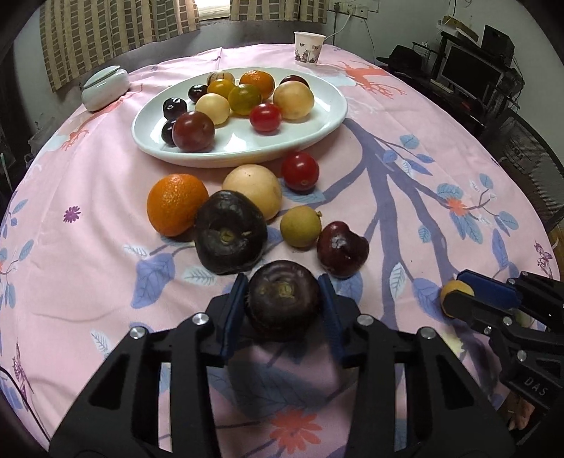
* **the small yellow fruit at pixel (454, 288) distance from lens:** 103mm.
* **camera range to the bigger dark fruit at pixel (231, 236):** 117mm.
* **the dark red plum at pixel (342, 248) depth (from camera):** 119mm.
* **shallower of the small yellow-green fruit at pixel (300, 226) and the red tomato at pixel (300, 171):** The small yellow-green fruit.
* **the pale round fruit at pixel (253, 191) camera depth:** 135mm.
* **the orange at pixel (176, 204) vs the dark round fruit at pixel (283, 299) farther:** The orange.
